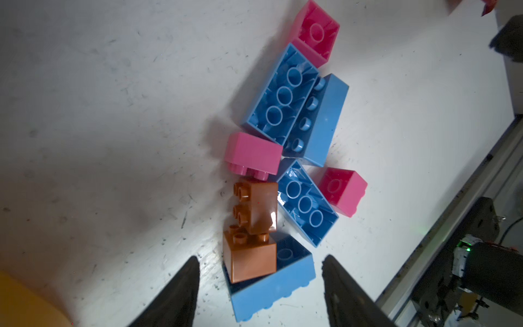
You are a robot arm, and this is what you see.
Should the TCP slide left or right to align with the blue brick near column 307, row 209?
right
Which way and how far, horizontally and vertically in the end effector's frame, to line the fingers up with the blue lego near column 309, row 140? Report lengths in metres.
0.035 metres right, 0.040 metres up
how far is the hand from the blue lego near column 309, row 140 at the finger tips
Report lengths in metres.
0.081 metres
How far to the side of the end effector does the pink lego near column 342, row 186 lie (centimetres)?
6.7 centimetres right
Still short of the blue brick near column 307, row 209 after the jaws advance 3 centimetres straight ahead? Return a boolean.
true
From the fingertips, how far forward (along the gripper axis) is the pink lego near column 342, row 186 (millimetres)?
63 millimetres
